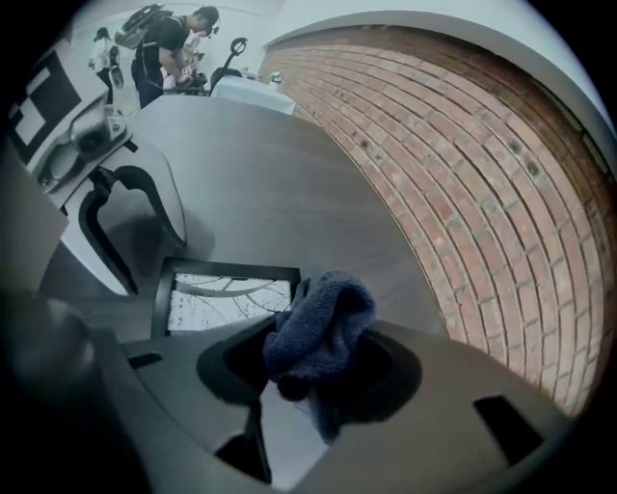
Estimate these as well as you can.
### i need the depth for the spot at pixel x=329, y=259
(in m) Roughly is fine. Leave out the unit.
0.24

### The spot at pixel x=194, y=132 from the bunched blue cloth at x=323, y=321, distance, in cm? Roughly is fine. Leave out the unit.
45

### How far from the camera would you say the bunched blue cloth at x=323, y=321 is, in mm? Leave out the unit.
66

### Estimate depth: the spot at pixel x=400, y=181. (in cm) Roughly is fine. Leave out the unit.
42

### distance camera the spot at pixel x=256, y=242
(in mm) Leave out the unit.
192

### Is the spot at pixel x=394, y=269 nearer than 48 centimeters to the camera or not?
Yes

